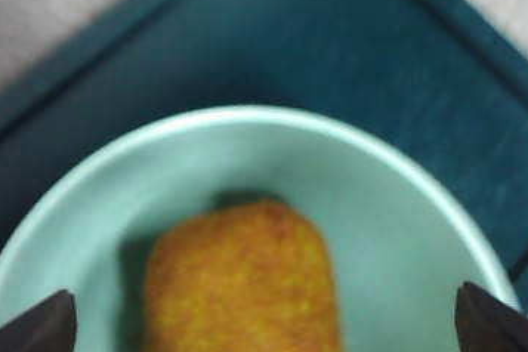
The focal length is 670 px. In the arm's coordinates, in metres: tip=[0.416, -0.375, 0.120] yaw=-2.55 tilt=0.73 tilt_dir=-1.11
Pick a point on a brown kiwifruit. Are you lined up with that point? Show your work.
Brown kiwifruit: pixel (244, 346)
Spot straight below the gripper: (253, 327)
Gap right in the image ≈ -0.003 m
Gap up in the image ≈ -0.004 m
Image right, in the arm's axes = (cos(yaw), sin(yaw)) = (cos(-2.55), sin(-2.55)) = (-0.830, -0.558)
Image up, in the arm's axes = (-sin(yaw), cos(yaw)) = (0.558, -0.830)
Move = gap right × image right + gap up × image up = -0.003 × (-0.830, -0.558) + (-0.004) × (0.558, -0.830) = (0.000, 0.005) m
Goal = tip + move = (0.416, -0.375) + (0.000, 0.005) = (0.416, -0.370) m
Length of the move = √(0.000² + 0.005²) = 0.005 m
Lined up (within 0.02 m)? 0.005 < 0.02, so yes
